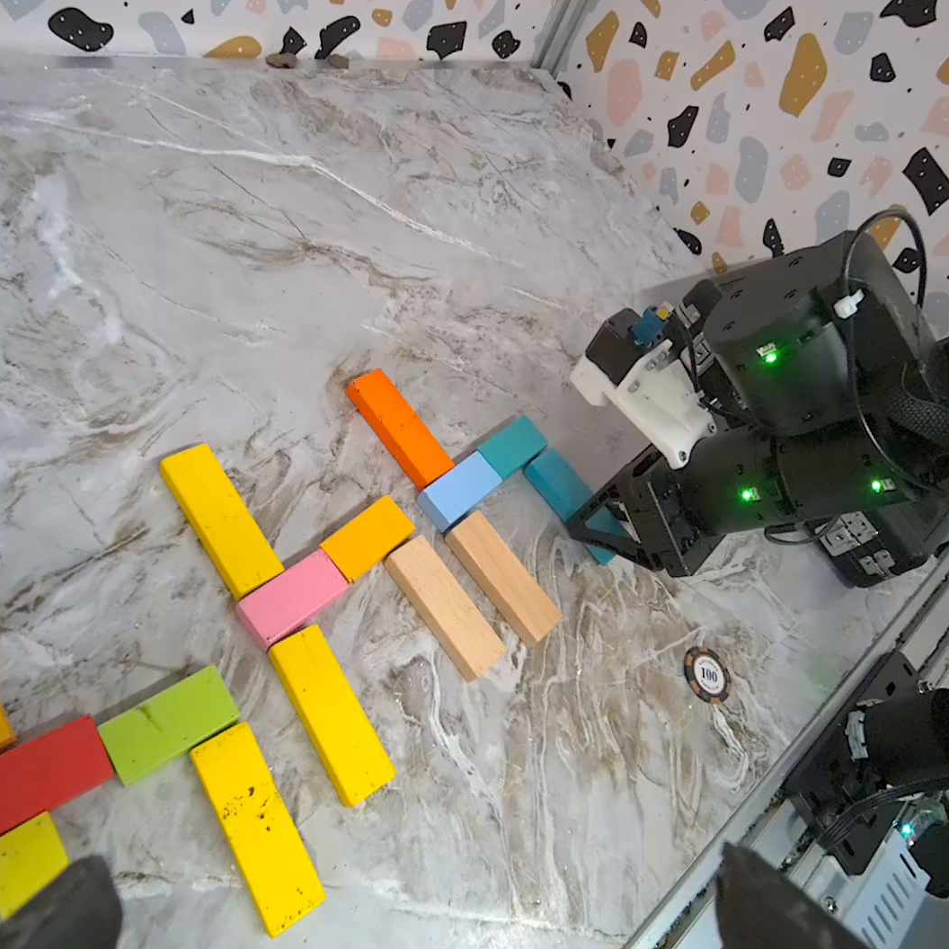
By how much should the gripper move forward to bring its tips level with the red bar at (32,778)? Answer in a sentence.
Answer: Looking down the gripper's axis, the fingertips are behind the red bar at (32,778) by 133 millimeters.
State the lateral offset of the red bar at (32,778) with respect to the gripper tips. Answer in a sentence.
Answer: Compared with the fingertips, the red bar at (32,778) sits off to the side by 170 millimeters to the left.
